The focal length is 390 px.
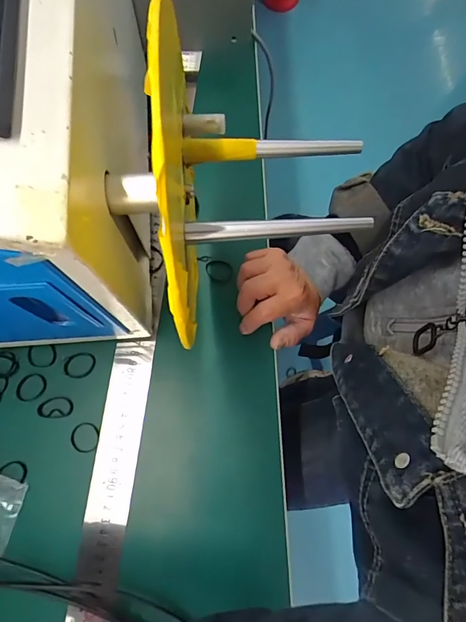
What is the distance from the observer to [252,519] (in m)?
0.363

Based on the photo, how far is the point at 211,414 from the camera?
0.386 meters

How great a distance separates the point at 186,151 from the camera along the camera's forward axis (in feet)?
0.829

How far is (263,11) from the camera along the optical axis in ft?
4.224

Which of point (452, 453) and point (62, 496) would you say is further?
point (62, 496)

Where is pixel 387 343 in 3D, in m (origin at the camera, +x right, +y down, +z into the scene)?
(0.116, 0.024, 0.294)

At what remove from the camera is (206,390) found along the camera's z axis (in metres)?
0.387

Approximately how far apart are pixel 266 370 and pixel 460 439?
245 millimetres

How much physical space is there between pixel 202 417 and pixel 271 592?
0.158 m

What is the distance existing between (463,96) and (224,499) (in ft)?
6.383

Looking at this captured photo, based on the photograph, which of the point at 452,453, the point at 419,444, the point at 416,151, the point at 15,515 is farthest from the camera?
the point at 416,151

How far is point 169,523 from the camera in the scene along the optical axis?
35.4cm

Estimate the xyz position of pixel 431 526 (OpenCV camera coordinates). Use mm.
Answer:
(91, 99, 180)

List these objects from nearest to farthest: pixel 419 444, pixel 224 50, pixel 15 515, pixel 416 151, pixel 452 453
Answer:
pixel 452 453
pixel 419 444
pixel 15 515
pixel 416 151
pixel 224 50

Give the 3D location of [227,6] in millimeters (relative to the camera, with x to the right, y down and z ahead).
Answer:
(-5, -304, 388)

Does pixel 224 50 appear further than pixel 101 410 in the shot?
Yes

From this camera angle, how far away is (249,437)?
38.5 cm

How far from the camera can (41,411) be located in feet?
1.198

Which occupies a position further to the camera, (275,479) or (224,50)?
(224,50)

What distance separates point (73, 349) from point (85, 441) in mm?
87

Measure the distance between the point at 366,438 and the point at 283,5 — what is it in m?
1.699

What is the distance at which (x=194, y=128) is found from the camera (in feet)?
0.853

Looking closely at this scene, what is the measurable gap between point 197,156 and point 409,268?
15.4cm
